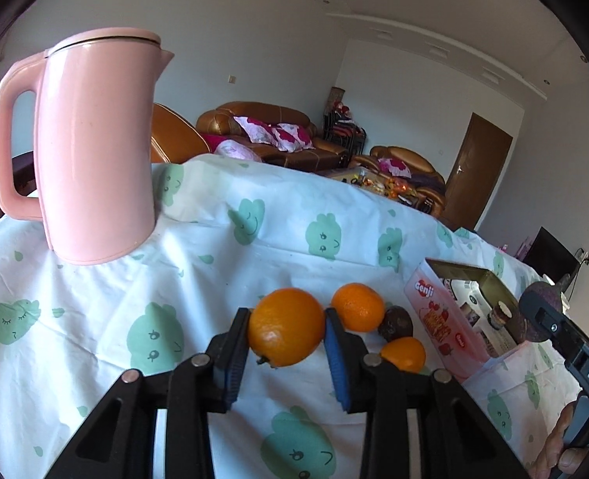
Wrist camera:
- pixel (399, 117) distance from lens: 363.7 cm
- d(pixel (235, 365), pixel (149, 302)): 11.5 cm
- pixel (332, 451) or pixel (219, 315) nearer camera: pixel (332, 451)
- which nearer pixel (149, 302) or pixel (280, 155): pixel (149, 302)
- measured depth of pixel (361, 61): 354.3 cm
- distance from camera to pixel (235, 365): 7.5 cm
